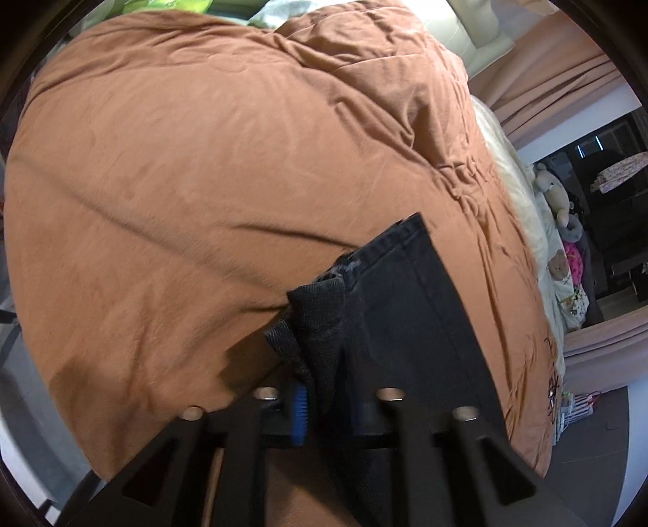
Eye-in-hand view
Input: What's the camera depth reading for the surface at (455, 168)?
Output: It's about 0.410 metres away.
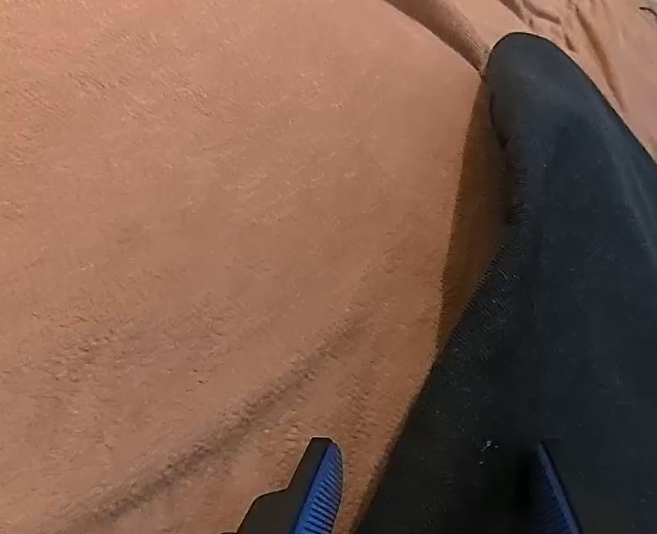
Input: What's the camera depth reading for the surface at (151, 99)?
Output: It's about 0.137 metres away.
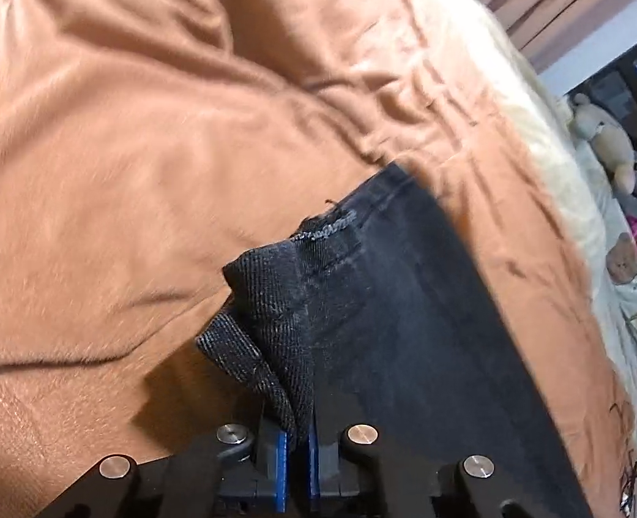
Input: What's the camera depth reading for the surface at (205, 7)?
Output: It's about 0.185 metres away.
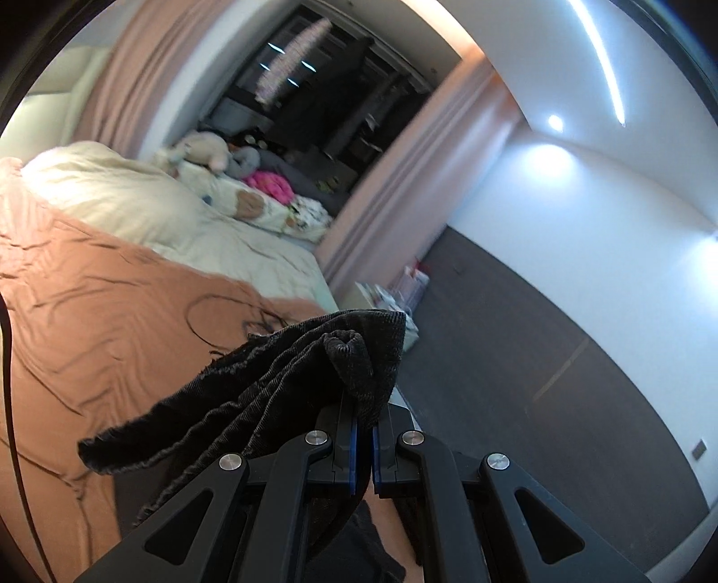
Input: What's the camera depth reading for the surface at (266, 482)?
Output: It's about 0.062 metres away.
